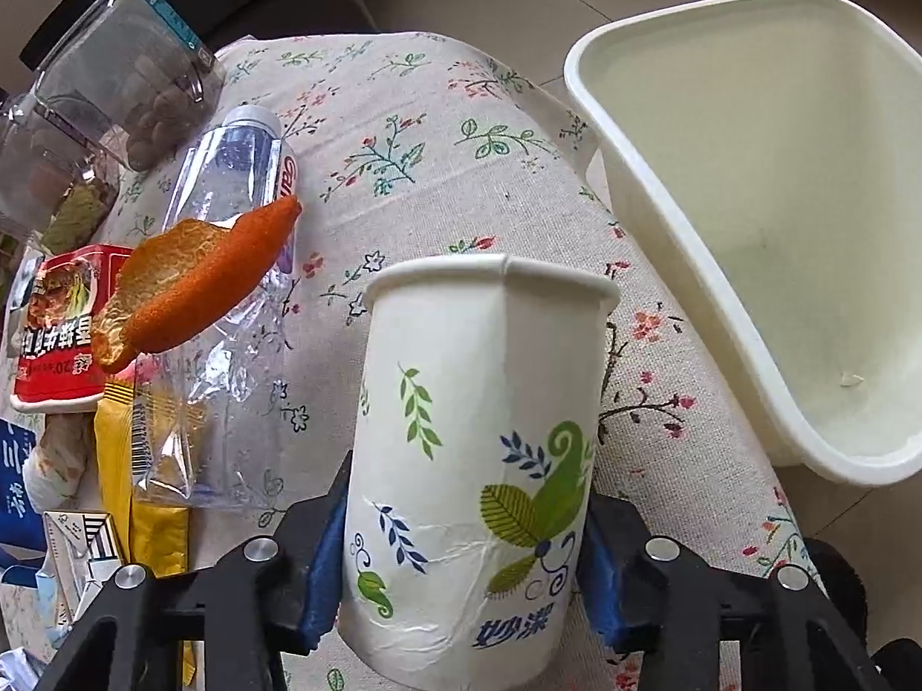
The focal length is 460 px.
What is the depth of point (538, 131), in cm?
17.2
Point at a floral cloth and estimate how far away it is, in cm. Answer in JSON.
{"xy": [425, 148], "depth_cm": 17.8}
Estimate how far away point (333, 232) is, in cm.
17.9
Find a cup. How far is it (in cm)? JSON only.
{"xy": [474, 443], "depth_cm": 7.4}
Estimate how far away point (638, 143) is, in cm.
22.4
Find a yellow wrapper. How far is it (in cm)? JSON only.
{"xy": [152, 533], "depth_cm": 14.4}
